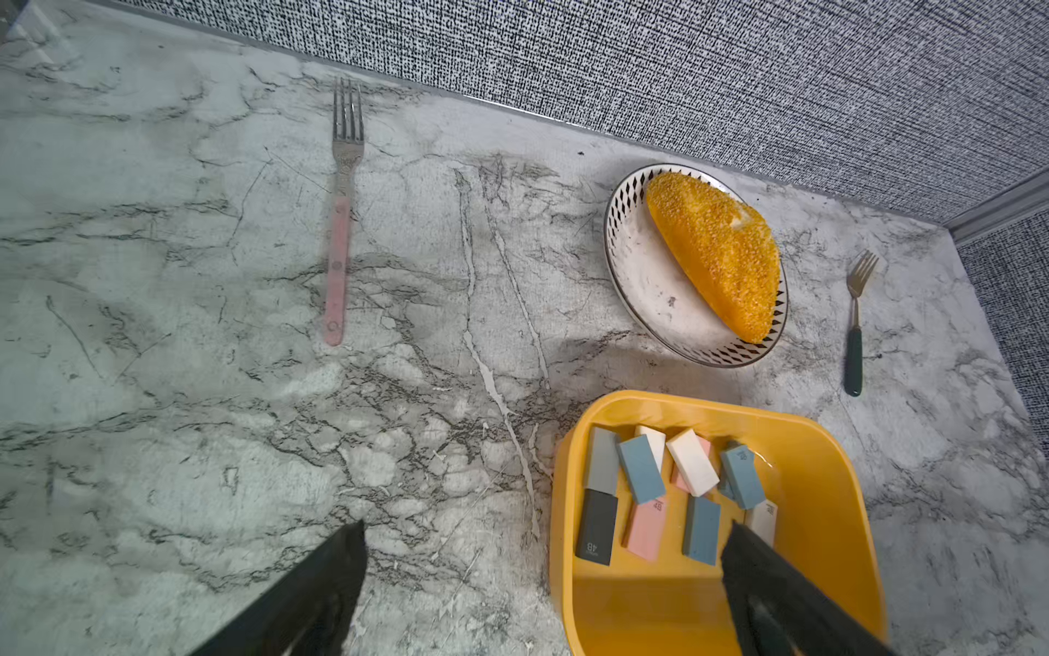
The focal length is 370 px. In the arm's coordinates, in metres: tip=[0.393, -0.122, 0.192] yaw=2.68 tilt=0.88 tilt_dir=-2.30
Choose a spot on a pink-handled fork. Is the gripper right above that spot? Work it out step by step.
Pink-handled fork: at (339, 239)
Spot straight below the gripper: (457, 508)
Error right in the image ≈ -0.104 m
Error up in the image ≈ 0.178 m
Image right, in the arm's axes = (cos(yaw), sin(yaw)) = (cos(2.68), sin(2.68)) = (-0.895, 0.445)
Image up, in the arm's axes = (-sin(yaw), cos(yaw)) = (-0.445, -0.895)
Move = error right * image right + error up * image up = -0.104 * (-0.895, 0.445) + 0.178 * (-0.445, -0.895) = (0.014, -0.206) m
New position = tip + move = (0.393, -0.122) + (0.014, -0.206) = (0.407, -0.328) m
Distance to move = sqrt(0.014^2 + (-0.206)^2) = 0.206 m
Lined up (within 0.02 m)? 0.206 >= 0.02, so no
